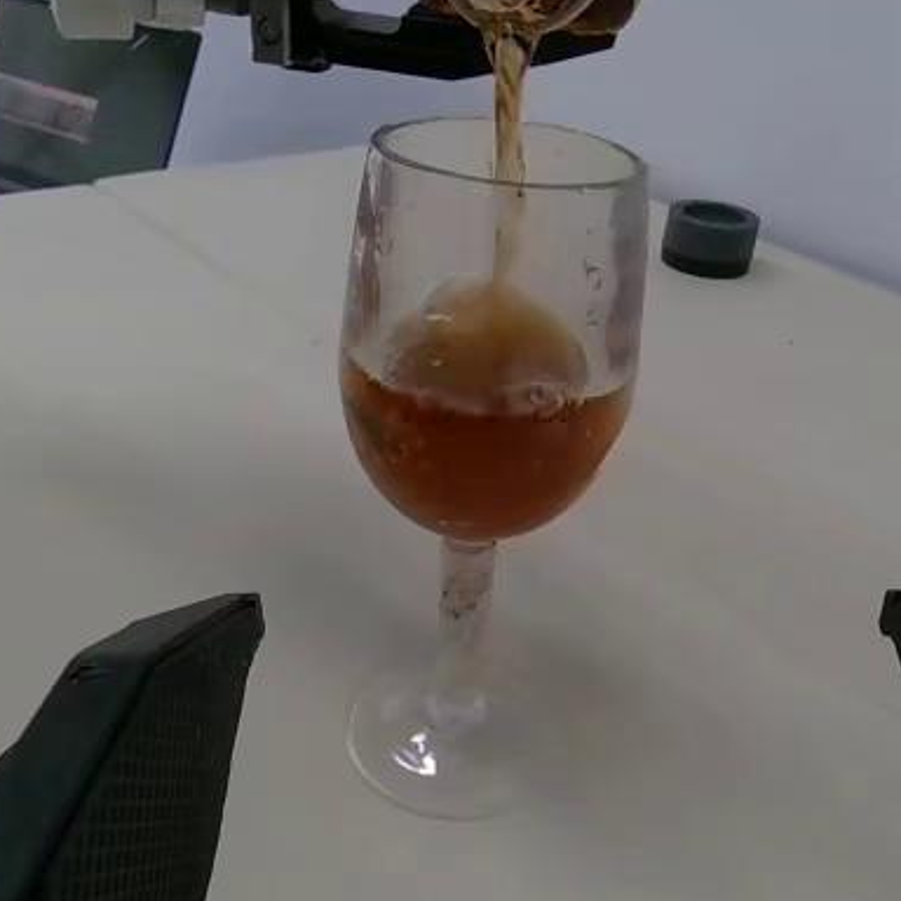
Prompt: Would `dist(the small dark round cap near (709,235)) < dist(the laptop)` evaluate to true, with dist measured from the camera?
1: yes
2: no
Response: 1: yes

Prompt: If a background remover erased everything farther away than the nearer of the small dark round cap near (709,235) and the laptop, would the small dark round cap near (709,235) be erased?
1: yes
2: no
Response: 2: no

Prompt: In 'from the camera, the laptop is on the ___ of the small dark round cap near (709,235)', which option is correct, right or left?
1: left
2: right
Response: 1: left

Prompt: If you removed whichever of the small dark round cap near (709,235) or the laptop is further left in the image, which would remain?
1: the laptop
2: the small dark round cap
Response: 2: the small dark round cap

